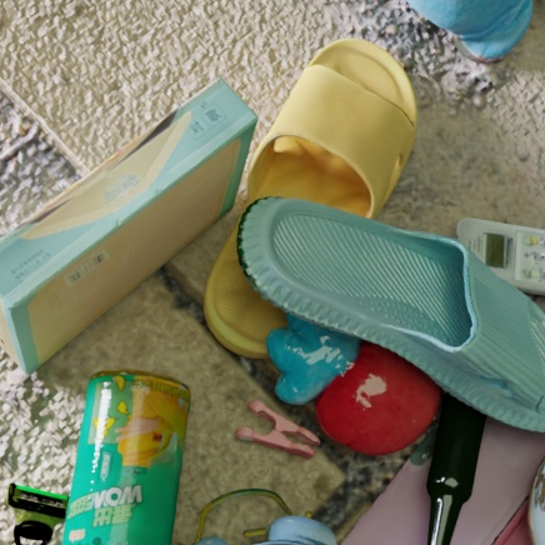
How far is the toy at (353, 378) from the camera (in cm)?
78.3
